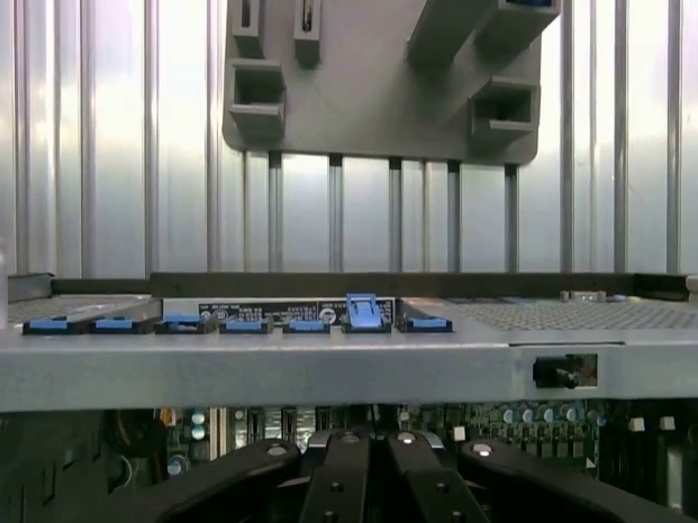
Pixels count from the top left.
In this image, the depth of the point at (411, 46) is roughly 11.0 in.
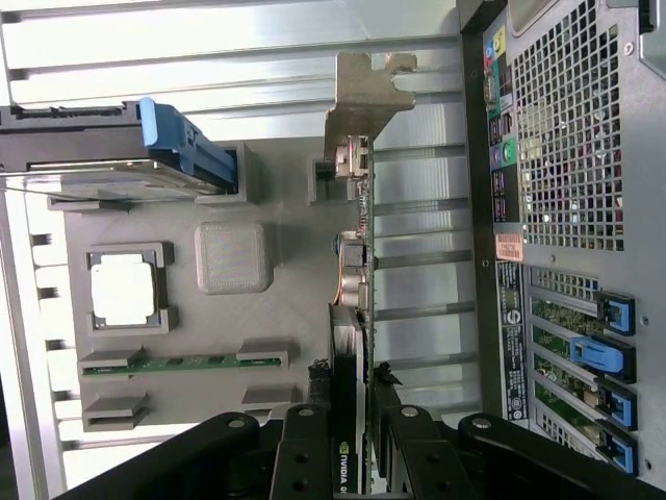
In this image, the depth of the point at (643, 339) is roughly 6.4 in.
